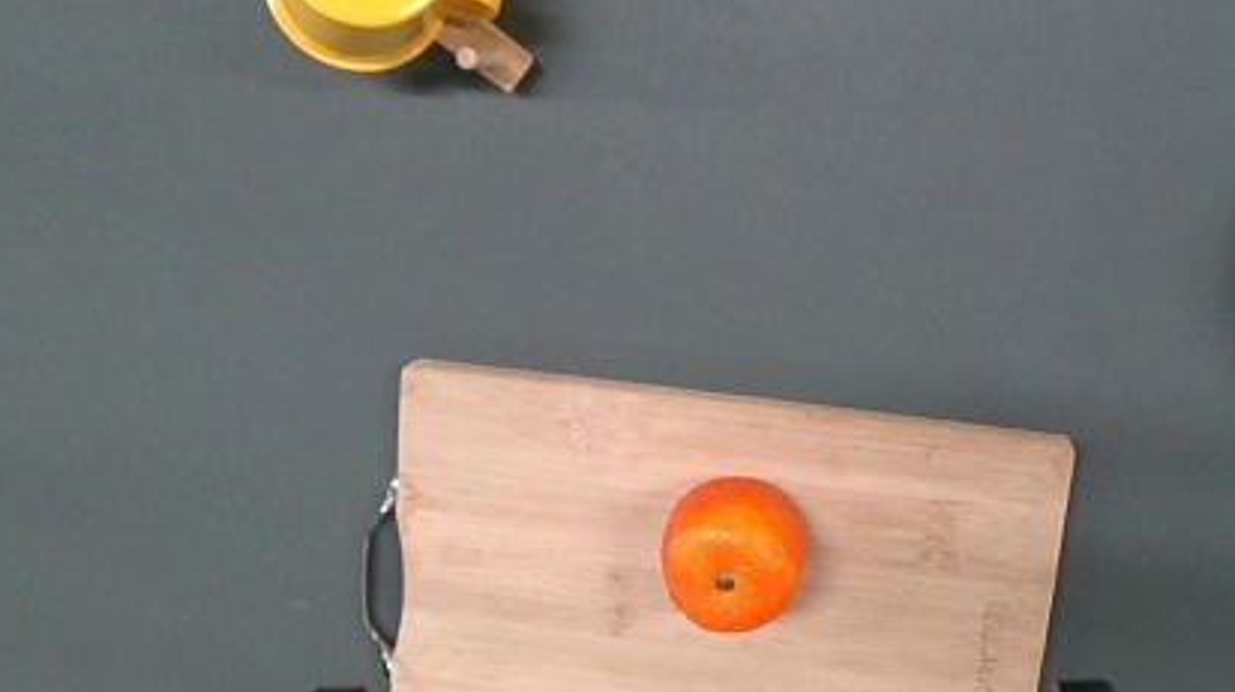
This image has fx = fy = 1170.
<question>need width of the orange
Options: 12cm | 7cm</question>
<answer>7cm</answer>
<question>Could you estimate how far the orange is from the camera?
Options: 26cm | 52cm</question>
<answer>52cm</answer>
